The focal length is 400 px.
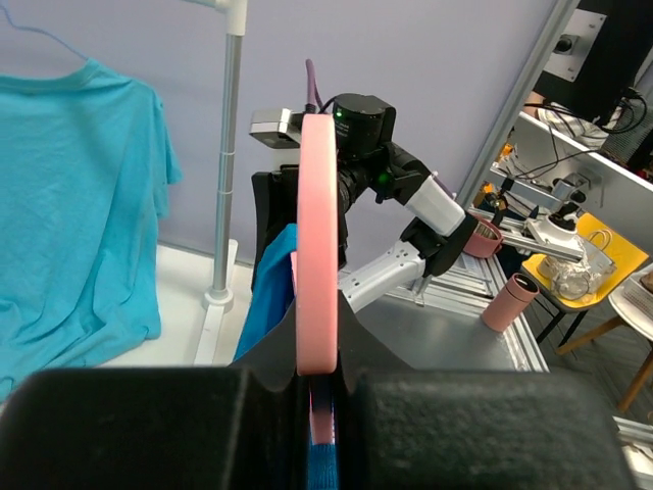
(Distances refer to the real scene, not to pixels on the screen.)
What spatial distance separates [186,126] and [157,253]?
0.277 metres

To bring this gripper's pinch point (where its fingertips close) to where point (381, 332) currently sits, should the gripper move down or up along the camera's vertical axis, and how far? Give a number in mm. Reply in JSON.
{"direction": "down", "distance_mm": 156}

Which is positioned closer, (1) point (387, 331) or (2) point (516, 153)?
(1) point (387, 331)

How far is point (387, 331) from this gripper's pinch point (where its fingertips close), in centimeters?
72.3

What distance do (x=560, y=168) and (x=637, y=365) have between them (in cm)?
211.4

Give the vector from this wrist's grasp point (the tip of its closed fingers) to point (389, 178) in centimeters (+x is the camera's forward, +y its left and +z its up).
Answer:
(32.8, -7.5, 10.4)

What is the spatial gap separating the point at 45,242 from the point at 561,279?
1.999 metres

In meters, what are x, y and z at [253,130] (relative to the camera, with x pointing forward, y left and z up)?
(0.370, 0.069, 0.110)

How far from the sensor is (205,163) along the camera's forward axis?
0.852 m

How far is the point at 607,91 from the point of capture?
2.381ft

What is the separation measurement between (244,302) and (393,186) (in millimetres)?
453

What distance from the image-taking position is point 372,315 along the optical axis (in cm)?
87.1

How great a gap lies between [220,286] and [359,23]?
1.730ft

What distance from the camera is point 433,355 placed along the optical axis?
2.685ft

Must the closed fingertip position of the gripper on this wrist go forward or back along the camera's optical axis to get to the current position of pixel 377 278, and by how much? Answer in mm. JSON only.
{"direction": "forward", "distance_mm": 508}

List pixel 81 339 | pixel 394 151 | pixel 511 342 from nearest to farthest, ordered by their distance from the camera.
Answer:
pixel 394 151, pixel 81 339, pixel 511 342

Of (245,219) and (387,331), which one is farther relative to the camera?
(245,219)

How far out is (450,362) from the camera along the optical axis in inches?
32.09

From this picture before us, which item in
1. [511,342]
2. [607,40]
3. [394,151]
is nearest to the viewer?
[394,151]

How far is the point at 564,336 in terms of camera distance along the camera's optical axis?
2.301 m

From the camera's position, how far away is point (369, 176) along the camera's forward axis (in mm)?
481

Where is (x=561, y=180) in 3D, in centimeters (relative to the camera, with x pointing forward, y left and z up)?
(86.8, -51.4, 15.1)

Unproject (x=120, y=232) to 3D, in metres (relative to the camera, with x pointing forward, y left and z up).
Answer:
(0.715, 0.374, 0.030)

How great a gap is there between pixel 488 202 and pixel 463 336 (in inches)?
24.06

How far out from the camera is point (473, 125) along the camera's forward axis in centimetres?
75.5

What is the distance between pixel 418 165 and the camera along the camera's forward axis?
0.496m

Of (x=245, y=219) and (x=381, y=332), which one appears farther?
(x=245, y=219)
